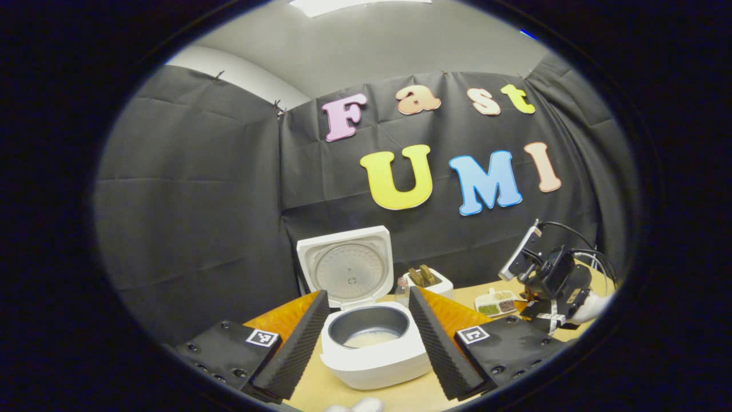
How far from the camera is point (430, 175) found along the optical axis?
865 mm

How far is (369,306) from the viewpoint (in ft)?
1.67

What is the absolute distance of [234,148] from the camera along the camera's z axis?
753mm

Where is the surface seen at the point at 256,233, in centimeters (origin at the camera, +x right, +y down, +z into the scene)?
(-57.0, 14.2, 82.4)

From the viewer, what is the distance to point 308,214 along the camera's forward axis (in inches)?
39.91

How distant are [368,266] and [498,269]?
0.75 metres

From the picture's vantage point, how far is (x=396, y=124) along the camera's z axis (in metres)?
0.92

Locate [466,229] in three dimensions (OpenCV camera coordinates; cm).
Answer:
(50.2, 11.3, 80.4)

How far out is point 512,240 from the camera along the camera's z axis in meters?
0.72

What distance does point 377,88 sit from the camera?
0.98 meters

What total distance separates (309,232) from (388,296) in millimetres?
588

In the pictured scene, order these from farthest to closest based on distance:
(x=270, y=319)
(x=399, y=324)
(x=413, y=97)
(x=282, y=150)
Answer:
(x=282, y=150)
(x=413, y=97)
(x=399, y=324)
(x=270, y=319)

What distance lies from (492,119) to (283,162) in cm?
135.8

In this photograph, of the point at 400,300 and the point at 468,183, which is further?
the point at 468,183

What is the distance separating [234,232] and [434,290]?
0.89 metres

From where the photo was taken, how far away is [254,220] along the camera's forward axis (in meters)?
0.83

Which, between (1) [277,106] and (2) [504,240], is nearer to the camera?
(2) [504,240]

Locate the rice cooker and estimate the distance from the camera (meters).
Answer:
(372, 343), 0.431 meters
